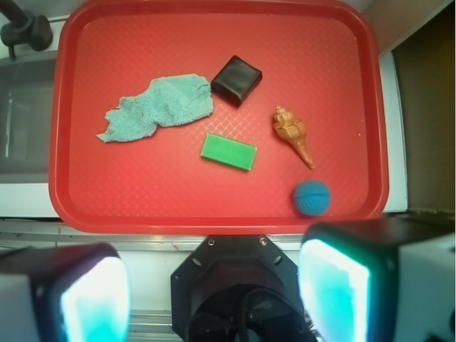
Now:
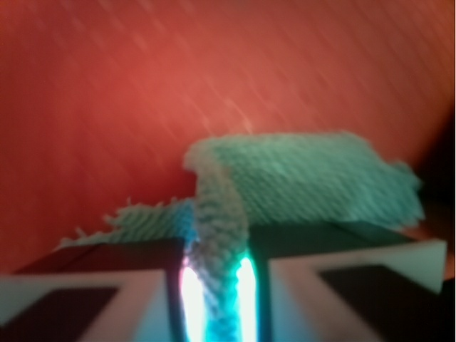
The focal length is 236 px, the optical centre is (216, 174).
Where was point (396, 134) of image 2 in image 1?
[210, 78]
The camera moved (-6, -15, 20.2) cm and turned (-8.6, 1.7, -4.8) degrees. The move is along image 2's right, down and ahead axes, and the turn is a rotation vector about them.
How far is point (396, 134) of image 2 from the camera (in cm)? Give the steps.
Same point in image 1: (210, 78)
Lens distortion: too large to triangulate
Estimated depth ≈ 7.0 cm
